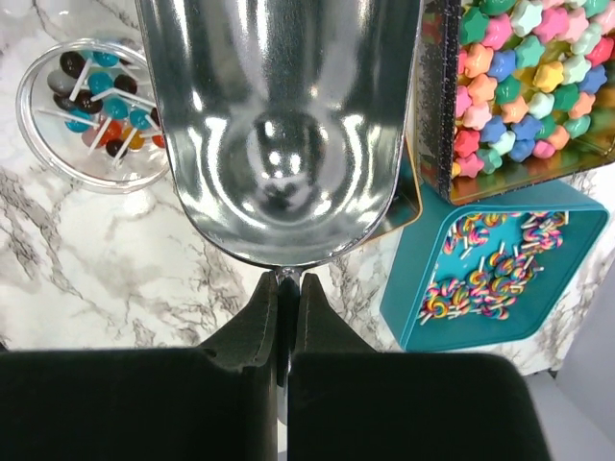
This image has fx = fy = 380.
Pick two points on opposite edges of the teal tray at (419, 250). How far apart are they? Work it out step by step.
Actual size ≈ 20.0 cm
Edge pixels: (392, 269), (581, 262)
Apparent size = √((581 − 392)² + (269 − 262)²) = 189 px
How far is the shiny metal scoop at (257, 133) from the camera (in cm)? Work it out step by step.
Actual size ≈ 5.6 cm
Edge pixels: (165, 133), (402, 133)
Apparent size = 402 − 165 = 237 px
Distance = focal length × actual size / apparent size = 380 × 5.6 / 237 = 9.0 cm
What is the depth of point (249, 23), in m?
0.073
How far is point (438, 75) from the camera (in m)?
0.260
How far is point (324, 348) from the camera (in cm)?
7.8
